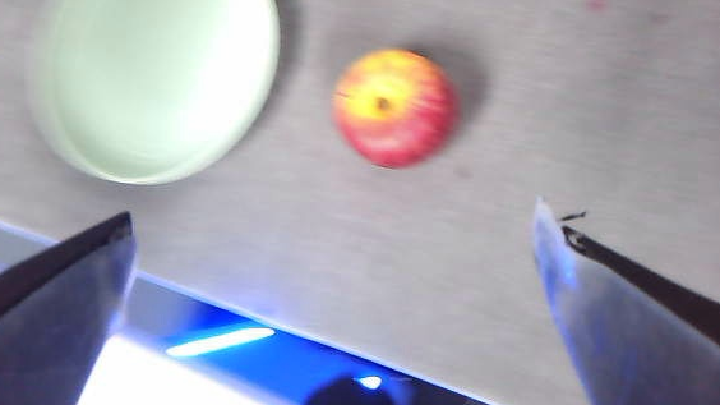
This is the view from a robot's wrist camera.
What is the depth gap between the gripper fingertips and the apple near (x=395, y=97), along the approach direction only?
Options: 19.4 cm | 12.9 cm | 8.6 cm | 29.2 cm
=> 19.4 cm
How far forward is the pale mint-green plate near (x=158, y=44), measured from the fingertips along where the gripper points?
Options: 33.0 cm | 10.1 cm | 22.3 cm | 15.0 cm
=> 33.0 cm
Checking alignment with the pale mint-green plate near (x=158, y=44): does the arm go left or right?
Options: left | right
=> left
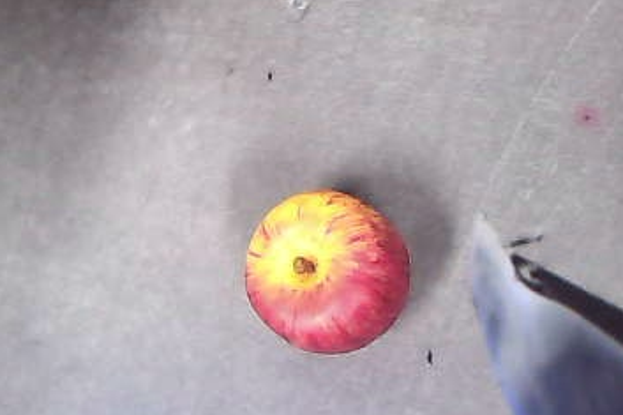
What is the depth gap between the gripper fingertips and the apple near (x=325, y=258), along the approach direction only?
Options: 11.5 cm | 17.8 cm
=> 17.8 cm
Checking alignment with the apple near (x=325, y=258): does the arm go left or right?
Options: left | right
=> right
